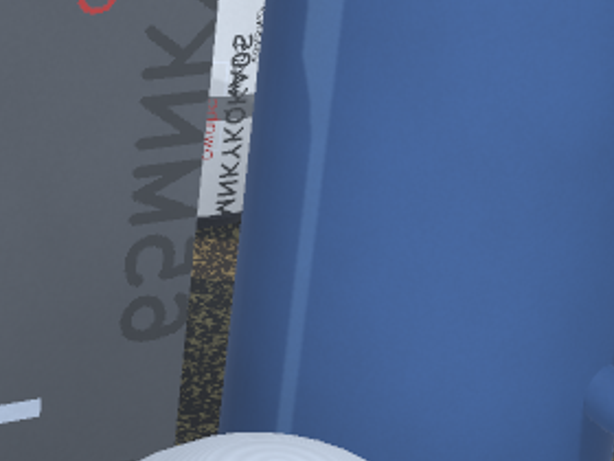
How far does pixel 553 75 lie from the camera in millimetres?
399

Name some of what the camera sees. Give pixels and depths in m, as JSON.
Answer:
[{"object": "mug", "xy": [494, 159], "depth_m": 0.403}]

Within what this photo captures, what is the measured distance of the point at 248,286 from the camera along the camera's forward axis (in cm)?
43.9

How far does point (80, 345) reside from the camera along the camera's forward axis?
361mm

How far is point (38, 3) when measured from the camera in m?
0.333

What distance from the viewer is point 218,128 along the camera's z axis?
53.3 cm

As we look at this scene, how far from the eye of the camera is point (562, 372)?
1.398 feet

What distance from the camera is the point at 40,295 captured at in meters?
0.353
